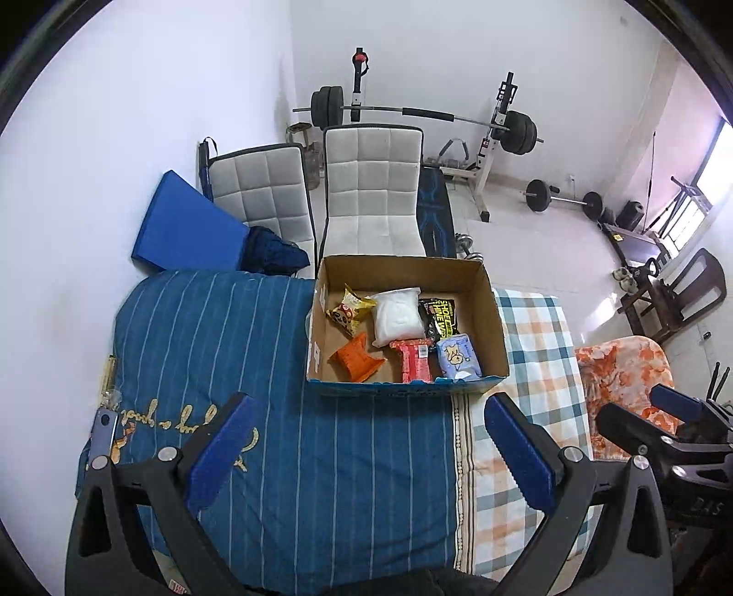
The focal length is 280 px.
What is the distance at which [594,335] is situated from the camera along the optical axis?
137.2cm

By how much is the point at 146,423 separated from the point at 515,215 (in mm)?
2389

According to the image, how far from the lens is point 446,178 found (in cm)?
200.7

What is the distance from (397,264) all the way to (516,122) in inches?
60.70

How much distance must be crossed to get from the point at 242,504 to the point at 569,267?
2.221 meters

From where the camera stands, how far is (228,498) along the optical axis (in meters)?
0.385

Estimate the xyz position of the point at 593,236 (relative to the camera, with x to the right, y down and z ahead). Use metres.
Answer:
(2.089, -0.712, 1.917)

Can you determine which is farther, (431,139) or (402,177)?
(431,139)

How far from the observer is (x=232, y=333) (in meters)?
0.542

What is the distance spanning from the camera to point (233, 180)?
846mm

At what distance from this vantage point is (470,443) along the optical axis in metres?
0.454

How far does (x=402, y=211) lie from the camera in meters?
1.155

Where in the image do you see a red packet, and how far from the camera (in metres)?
(415, 362), 0.497 metres

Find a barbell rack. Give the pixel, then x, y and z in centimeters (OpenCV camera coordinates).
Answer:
(412, 113), at (27.7, -120.6, 137.0)

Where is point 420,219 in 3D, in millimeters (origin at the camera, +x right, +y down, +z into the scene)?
(302, -526, 1503)

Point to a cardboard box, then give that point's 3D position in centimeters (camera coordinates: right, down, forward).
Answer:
(497, 321), at (23.2, 1.4, 46.5)

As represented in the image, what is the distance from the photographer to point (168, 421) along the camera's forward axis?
17.04 inches

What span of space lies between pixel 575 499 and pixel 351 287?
57.0 cm

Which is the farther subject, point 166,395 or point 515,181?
point 515,181

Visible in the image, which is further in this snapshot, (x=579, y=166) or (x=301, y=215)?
(x=579, y=166)

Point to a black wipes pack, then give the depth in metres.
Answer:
(440, 317), 0.553 metres

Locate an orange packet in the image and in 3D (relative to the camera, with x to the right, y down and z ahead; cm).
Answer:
(355, 360), at (-1.9, 8.0, 48.4)

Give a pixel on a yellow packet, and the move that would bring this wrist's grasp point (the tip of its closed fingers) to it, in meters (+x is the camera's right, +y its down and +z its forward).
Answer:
[346,312], offset (-0.038, -0.038, 0.405)
